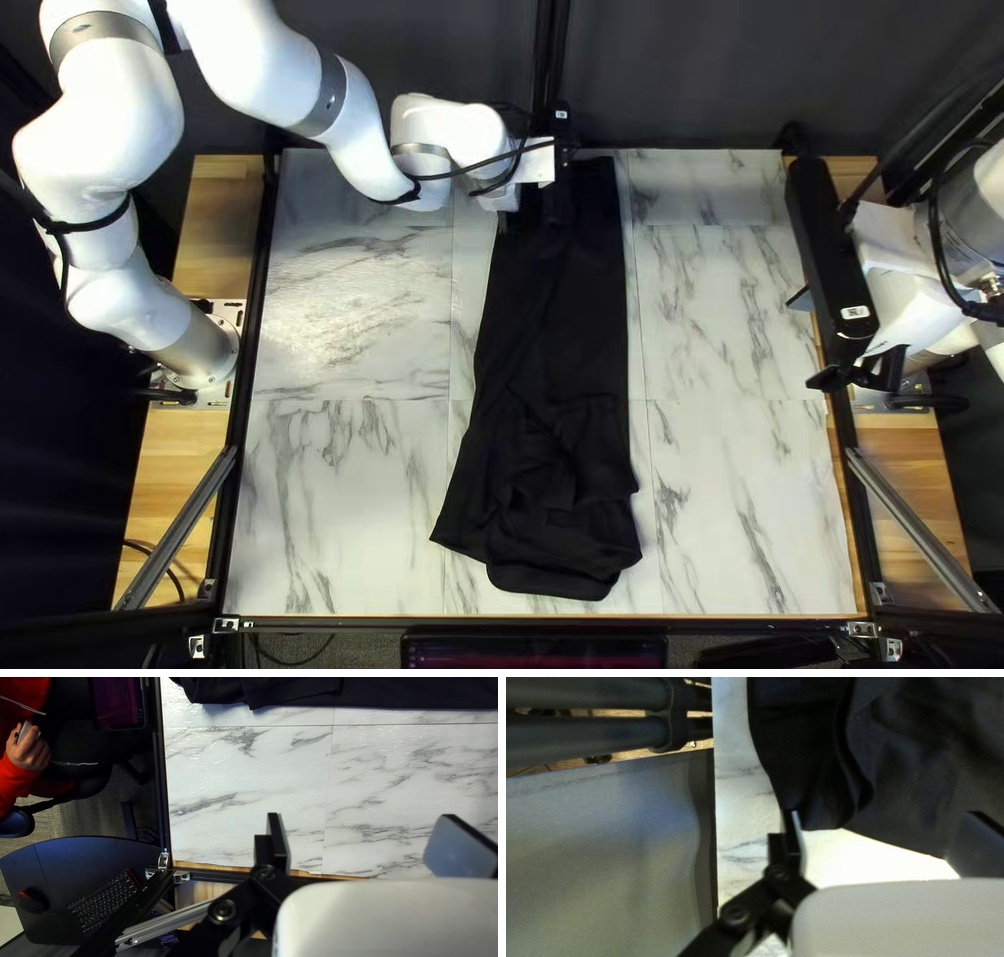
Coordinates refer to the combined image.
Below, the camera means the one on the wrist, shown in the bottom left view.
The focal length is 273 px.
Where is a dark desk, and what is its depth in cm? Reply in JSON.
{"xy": [67, 859], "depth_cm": 86.7}
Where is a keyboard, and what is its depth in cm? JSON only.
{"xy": [106, 899], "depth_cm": 86.0}
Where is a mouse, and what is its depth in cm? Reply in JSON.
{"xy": [31, 902], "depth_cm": 92.1}
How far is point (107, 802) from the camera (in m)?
1.540
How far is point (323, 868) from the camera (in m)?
0.529
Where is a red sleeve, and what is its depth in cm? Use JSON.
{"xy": [13, 783], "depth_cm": 71.1}
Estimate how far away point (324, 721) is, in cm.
46.3
